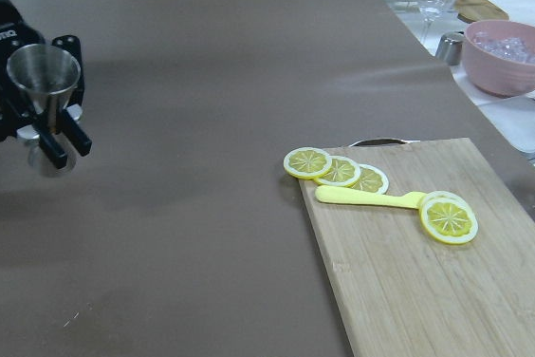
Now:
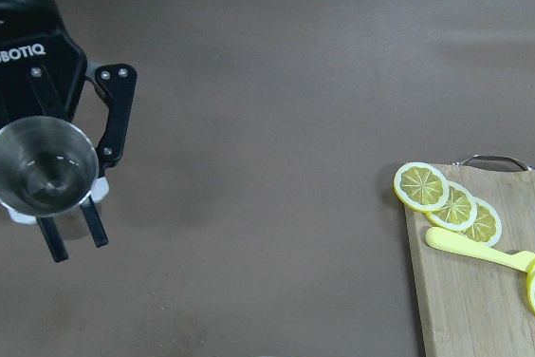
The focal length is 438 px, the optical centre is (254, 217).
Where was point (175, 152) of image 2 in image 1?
[92, 172]
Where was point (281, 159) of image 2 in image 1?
[186, 166]
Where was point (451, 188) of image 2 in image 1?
[334, 159]
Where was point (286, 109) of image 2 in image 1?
[191, 136]
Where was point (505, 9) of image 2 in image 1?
[374, 57]
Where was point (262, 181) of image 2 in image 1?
[169, 183]
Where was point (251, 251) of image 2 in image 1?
[158, 230]
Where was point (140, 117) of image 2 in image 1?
hidden
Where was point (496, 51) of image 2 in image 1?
[371, 81]
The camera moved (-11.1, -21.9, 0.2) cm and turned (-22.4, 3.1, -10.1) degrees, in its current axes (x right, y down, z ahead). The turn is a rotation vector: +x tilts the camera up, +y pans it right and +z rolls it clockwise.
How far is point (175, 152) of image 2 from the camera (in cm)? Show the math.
In image 1: (92, 172)
Lens distortion: small
Corrected for the turn = (92, 172) rotated by (22.4, -3.1, 10.1) degrees = (67, -58)
Parallax in y = -58 − 152 = -210 px
Pixels from centre = -58 − 217 = -275 px
Depth = (focal length × move down − pixels from centre × move ahead) / parallax = (438 × (-21.9) − (-275) × 0.2) / (-210) = (-9592.2 − (-55)) / (-210) = -9537.2 / (-210) = 45.4 cm
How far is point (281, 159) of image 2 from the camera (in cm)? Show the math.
In image 1: (186, 166)
Lens distortion: small
Corrected for the turn = (186, 166) rotated by (22.4, -3.1, 10.1) degrees = (178, -43)
Parallax in y = -43 − 159 = -202 px
Pixels from centre = -43 − 217 = -260 px
Depth = (focal length × move down − pixels from centre × move ahead) / parallax = (438 × (-21.9) − (-260) × 0.2) / (-202) = (-9592.2 − (-52)) / (-202) = -9540.2 / (-202) = 47.2 cm
